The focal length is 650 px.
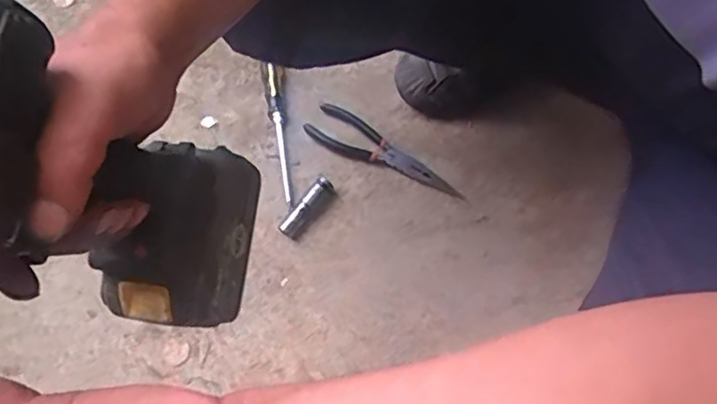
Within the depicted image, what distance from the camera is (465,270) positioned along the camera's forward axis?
2.321 feet

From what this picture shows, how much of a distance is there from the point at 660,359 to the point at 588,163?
1.836 feet

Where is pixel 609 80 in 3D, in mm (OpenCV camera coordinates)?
(224, -108, 575)

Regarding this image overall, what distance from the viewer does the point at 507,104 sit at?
770mm

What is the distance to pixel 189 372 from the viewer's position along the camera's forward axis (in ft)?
2.204

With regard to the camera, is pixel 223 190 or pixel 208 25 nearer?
pixel 208 25

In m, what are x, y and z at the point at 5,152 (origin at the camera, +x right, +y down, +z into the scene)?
(-0.129, -0.018, 0.236)

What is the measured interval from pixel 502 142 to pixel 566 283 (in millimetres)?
180

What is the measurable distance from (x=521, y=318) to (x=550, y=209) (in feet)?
0.426

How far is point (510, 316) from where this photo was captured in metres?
0.695

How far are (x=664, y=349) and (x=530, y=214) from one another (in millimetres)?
501

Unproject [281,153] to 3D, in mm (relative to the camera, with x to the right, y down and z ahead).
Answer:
(-91, -57, 761)

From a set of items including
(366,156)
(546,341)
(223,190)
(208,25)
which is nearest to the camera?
(546,341)

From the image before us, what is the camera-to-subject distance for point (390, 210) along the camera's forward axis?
0.737 meters

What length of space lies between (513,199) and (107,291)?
483 mm

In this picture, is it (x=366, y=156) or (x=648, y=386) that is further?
(x=366, y=156)

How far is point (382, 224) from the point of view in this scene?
2.397 ft

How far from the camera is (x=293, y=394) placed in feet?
0.809

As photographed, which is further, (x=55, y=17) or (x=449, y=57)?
(x=55, y=17)

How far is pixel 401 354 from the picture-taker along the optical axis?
67.8 centimetres

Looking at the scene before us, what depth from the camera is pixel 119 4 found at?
318 millimetres

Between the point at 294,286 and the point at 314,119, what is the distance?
205 millimetres

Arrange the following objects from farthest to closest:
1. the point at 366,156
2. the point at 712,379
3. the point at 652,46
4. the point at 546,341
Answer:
the point at 366,156
the point at 652,46
the point at 546,341
the point at 712,379
